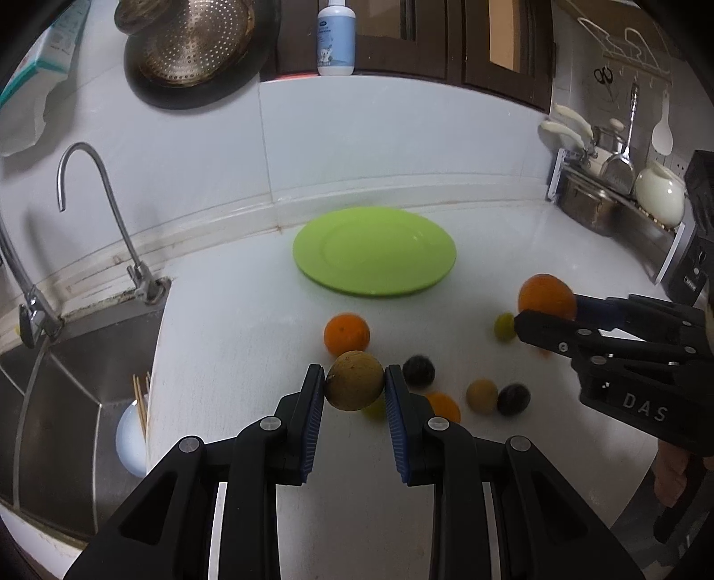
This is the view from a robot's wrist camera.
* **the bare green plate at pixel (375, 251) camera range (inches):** 14
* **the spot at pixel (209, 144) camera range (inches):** 12
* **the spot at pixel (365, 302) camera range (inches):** 12
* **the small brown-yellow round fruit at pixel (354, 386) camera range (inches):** 4
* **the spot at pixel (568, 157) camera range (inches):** 19
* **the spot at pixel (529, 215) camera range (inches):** 20
